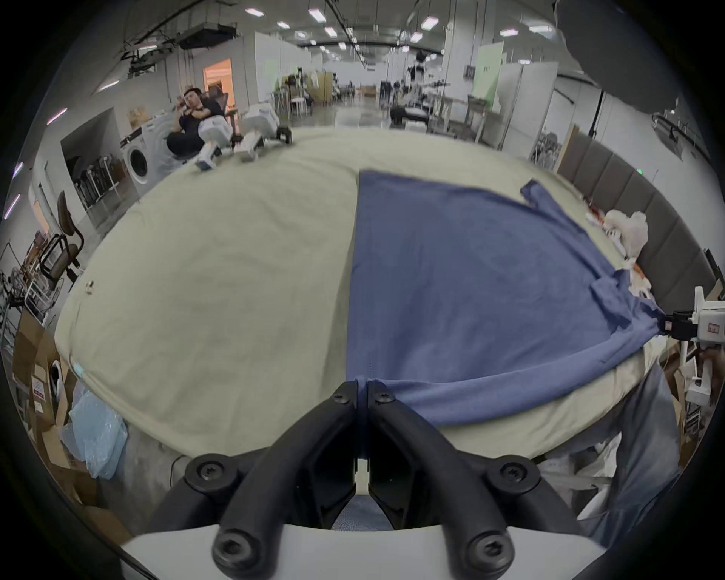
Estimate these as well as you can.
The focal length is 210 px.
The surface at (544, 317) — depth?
8.6 inches.
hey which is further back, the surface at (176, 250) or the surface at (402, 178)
The surface at (402, 178).
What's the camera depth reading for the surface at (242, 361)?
6.8 inches.
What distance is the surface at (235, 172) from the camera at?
17.9 inches.
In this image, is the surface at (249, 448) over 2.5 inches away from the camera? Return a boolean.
True
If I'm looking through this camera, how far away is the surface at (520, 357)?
7.3 inches.
